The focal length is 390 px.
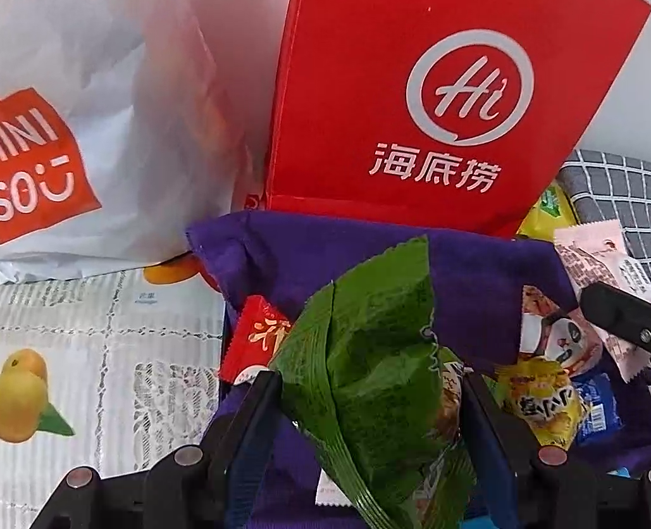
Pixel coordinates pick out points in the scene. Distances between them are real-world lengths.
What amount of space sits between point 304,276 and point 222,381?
0.372 ft

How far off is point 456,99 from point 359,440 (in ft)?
0.667

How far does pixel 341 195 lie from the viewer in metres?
0.276

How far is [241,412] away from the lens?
0.093 metres

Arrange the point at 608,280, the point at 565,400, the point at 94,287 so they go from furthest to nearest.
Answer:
the point at 94,287, the point at 565,400, the point at 608,280

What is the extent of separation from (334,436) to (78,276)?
0.245 metres

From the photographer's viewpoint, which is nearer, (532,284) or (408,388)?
(408,388)

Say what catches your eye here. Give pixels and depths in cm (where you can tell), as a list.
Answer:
- crinkled green snack bag [381, 380]: 9.4 cm
- white Miniso plastic bag [27, 95]
- red paper bag [440, 63]: 19.5 cm
- fruit-print sheet [59, 380]: 20.0 cm
- purple cloth [477, 271]: 31.4 cm

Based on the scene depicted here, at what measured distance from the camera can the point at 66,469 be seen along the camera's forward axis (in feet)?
0.549

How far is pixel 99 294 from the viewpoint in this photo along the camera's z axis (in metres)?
0.246

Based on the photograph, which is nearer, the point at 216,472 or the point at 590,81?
the point at 216,472

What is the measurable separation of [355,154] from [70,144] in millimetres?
174

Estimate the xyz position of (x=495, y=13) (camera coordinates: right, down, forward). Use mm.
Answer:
(89, -141, 168)

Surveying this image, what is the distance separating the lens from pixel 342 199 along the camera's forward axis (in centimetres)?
27.8

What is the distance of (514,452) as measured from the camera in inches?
2.80

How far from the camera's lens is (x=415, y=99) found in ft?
0.706

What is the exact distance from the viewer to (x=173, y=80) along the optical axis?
0.580 feet

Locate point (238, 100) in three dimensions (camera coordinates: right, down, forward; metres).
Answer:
(-0.078, -0.141, 0.310)
